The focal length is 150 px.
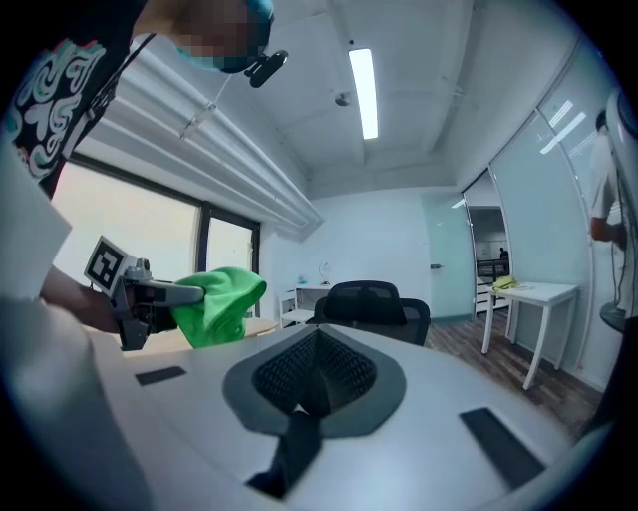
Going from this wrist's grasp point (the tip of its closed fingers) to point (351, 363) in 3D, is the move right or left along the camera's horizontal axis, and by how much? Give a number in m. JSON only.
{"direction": "right", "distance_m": 0.025}

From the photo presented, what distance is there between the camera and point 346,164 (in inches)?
124.30

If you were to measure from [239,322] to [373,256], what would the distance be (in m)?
2.727

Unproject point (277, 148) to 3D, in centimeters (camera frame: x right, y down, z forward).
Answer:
(-72.0, -177.7, 225.3)

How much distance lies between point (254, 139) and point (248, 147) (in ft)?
3.300

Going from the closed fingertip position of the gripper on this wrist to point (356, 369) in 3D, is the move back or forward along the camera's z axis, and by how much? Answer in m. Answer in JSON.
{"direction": "back", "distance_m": 0.037}

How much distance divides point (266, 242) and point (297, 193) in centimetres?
91.7

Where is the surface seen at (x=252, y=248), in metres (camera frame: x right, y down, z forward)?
(-1.071, -0.065, 2.306)

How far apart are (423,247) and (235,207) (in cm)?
308.9

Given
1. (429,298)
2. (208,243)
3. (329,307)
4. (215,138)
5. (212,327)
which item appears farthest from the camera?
(429,298)

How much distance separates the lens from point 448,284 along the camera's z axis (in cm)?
223.6

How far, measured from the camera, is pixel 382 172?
9.451 ft

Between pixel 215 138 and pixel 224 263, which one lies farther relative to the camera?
pixel 224 263

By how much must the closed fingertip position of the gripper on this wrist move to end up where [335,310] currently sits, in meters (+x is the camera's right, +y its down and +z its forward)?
(0.080, 0.222, 0.574)

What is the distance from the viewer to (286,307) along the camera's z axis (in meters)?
2.312

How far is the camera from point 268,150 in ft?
6.706

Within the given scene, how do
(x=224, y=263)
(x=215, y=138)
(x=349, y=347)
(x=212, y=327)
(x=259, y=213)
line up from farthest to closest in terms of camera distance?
1. (x=259, y=213)
2. (x=224, y=263)
3. (x=215, y=138)
4. (x=212, y=327)
5. (x=349, y=347)

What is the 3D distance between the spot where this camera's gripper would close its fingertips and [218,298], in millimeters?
183

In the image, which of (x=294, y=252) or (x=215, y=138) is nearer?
(x=215, y=138)

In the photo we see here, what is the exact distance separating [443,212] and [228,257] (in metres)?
3.739

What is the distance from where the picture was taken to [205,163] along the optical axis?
1128mm

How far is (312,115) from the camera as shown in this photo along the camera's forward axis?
195.4 cm

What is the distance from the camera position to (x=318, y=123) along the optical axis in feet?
6.939

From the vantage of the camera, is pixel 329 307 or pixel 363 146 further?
pixel 363 146

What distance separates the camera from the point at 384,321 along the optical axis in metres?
0.576

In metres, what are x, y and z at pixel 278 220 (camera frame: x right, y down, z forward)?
(-0.692, -0.538, 2.472)

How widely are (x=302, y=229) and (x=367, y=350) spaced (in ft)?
10.675
